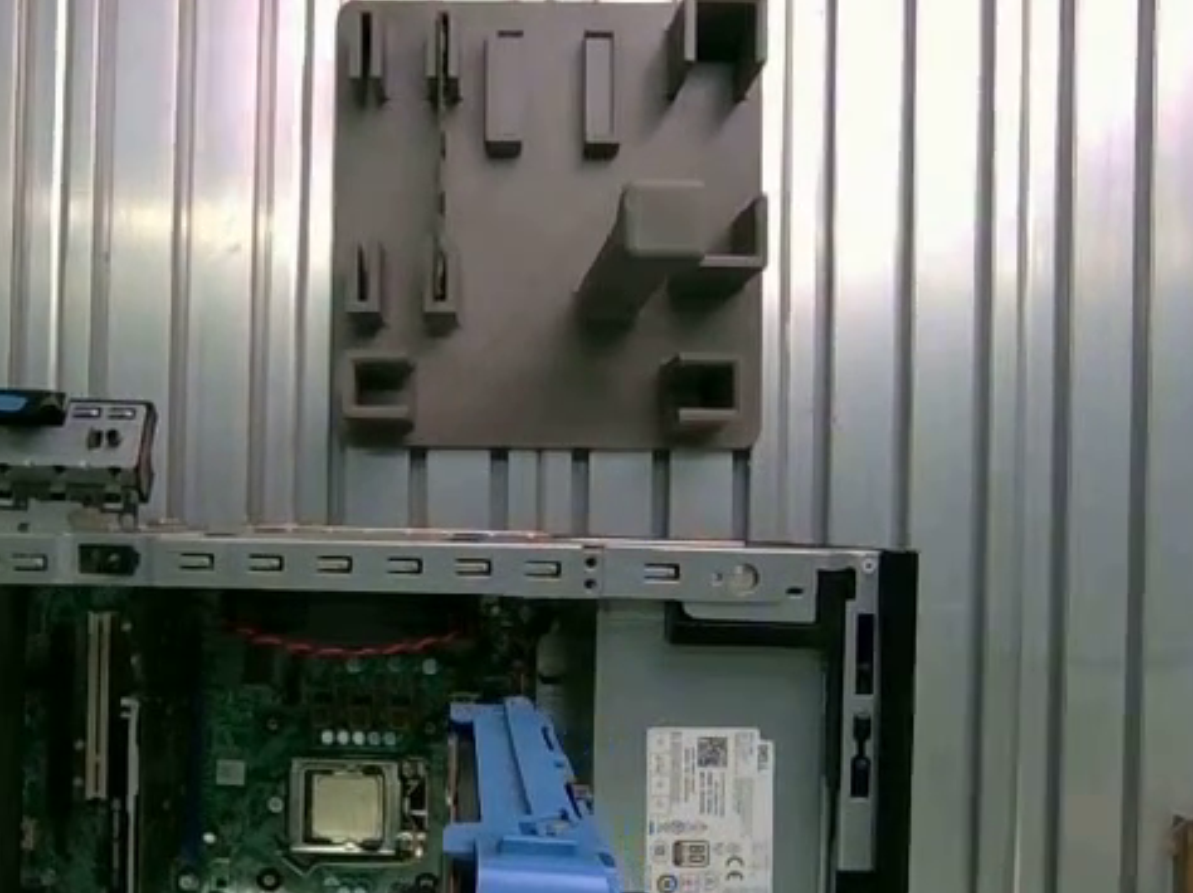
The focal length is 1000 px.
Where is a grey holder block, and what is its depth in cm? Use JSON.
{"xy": [549, 197], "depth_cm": 48.0}
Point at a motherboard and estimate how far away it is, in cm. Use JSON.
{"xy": [237, 753], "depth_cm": 47.1}
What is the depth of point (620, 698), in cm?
33.2
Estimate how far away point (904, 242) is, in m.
0.49
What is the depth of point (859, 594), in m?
0.32
